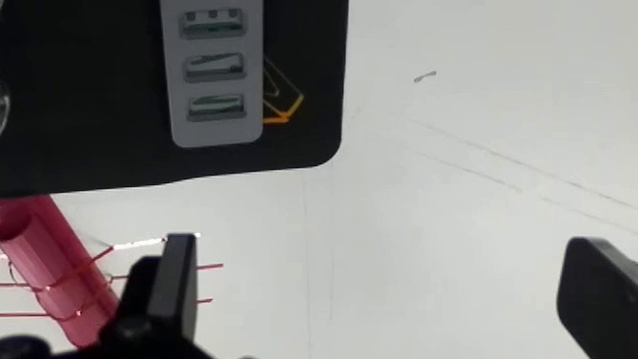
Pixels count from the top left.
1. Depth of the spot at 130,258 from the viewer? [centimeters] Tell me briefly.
The spot at 130,258 sits 42.3 cm from the camera.
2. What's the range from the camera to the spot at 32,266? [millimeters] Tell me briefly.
In this image, the depth of the spot at 32,266 is roughly 380 mm.
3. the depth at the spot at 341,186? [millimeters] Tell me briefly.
Measured from the camera, the spot at 341,186 is 416 mm away.
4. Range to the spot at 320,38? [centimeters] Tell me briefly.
The distance between the lens and the spot at 320,38 is 35.2 cm.
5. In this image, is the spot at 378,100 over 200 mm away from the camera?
yep
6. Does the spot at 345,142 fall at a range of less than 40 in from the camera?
yep
